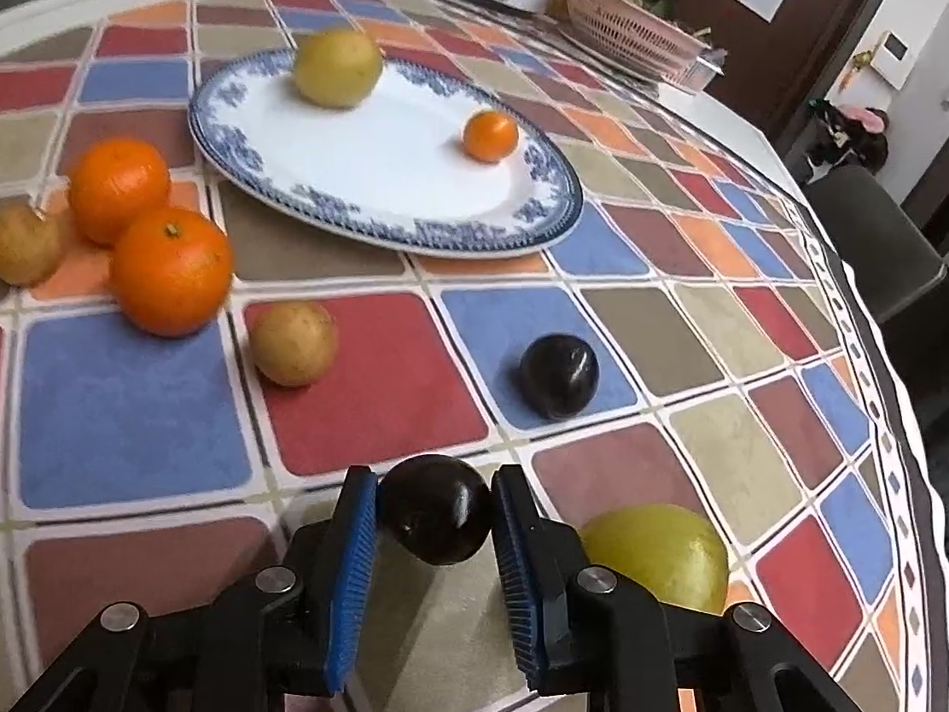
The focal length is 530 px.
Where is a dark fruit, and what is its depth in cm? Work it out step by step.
Position in the image: (433, 500)
Endpoints: (396, 465), (479, 547)
Apparent span = sqrt((479 - 396)^2 + (547 - 465)^2) = 117 px
True span: about 2.7 cm
Depth = focal length * true span / apparent span = 530 * 2.7 / 117 = 12.2 cm
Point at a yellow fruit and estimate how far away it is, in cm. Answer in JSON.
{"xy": [338, 65], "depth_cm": 25.2}
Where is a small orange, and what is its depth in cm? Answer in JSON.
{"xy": [171, 262], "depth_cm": 13.5}
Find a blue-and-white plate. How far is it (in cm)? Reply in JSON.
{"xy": [381, 173], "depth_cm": 24.7}
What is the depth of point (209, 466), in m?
0.131
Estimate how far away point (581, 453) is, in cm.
17.7
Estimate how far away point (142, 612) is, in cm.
6.5
